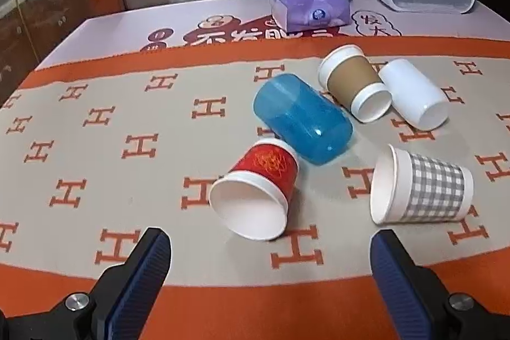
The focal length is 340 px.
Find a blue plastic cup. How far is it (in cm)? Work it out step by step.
Location: (303, 118)
Edge pixels: (263, 83), (343, 152)
Size in the image = √((343 − 263)² + (152 − 83)²) = 106 px
Physical size ≈ 12.3 cm
Distance = focal length × physical size ÷ size in the image = 340 × 12.3 ÷ 106 = 39.5 cm
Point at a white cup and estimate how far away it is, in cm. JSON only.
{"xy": [414, 94], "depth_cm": 39.6}
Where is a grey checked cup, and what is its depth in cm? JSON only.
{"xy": [422, 186], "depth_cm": 27.5}
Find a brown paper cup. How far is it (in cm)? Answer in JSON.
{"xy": [353, 82], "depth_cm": 41.2}
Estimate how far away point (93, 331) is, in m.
0.07
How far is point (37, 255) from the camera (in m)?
0.30
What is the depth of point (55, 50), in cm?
69.8
